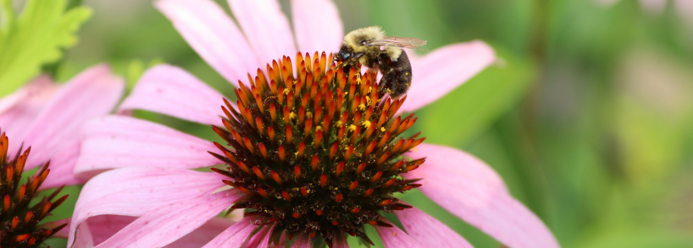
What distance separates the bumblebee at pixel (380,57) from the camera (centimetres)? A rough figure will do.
It's roughly 11 centimetres from the lens.
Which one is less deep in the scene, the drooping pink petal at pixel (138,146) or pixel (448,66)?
The nearer one is the drooping pink petal at pixel (138,146).
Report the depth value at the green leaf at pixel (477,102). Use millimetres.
It's about 152 millimetres away.
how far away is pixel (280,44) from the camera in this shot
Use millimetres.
About 127 millimetres from the camera.
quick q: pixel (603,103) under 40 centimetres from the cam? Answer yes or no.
yes
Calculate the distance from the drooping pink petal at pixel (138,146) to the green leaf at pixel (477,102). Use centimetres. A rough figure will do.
Approximately 8 centimetres.
